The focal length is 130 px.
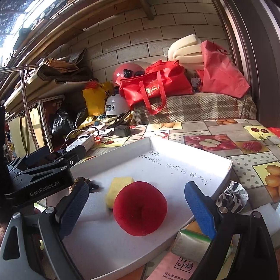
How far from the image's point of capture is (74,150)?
15.6cm

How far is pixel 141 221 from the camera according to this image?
128 mm

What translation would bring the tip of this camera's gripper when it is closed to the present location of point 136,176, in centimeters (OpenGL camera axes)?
(-0.6, -3.5, -15.1)

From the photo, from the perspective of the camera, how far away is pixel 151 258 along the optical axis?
0.104 meters

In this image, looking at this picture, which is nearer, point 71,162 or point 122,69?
point 71,162

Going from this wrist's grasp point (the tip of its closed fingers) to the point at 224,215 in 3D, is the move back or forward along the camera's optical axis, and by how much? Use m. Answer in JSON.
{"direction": "back", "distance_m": 0.065}

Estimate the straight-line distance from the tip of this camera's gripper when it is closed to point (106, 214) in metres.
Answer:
0.107

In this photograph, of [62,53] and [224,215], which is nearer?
[224,215]

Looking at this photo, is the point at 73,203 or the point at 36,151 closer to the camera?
the point at 73,203

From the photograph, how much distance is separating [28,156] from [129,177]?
0.186 m

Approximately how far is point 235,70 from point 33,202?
0.838 metres

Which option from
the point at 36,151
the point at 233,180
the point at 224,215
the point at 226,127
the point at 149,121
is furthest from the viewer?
the point at 149,121

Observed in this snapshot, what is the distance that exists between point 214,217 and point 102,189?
22.7 centimetres

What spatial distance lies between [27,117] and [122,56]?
2.883 ft

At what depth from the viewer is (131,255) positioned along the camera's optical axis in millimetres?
114

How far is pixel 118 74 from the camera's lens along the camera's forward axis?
2.683 ft

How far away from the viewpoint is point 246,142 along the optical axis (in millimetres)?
317

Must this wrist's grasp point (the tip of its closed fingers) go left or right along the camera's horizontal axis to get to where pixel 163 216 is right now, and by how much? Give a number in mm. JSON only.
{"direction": "right", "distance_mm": 31}

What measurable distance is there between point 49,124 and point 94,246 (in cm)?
109.7

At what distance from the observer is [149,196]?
14.3 centimetres

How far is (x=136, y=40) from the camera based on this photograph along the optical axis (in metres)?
0.879

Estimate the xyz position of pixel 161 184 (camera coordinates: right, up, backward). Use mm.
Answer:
(41, -83, -239)

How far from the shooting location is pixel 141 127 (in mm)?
609

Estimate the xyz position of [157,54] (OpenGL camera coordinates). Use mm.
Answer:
(138, 676, -887)

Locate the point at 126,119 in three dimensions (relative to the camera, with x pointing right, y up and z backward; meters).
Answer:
(-0.085, 0.132, -0.855)

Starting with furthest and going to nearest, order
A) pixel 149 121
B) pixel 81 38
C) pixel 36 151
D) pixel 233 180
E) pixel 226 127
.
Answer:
pixel 81 38 > pixel 149 121 > pixel 226 127 > pixel 233 180 > pixel 36 151

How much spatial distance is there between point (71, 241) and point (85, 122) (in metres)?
0.889
